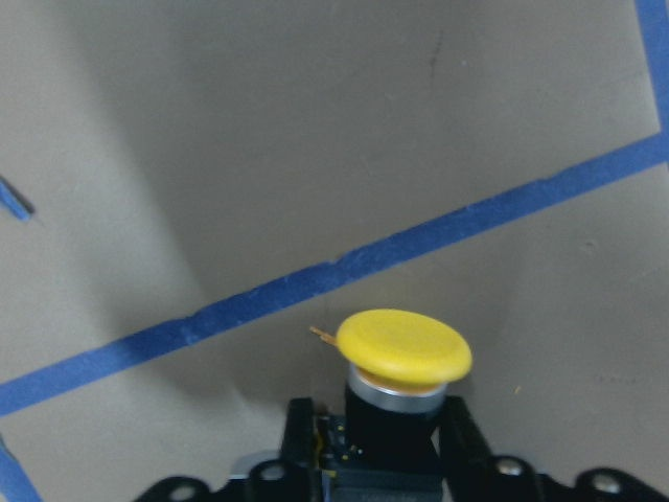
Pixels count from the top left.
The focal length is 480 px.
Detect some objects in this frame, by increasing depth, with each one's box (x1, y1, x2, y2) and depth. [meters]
blue tape: [0, 179, 31, 221], 0.154 m
blue tape: [0, 0, 669, 416], 0.167 m

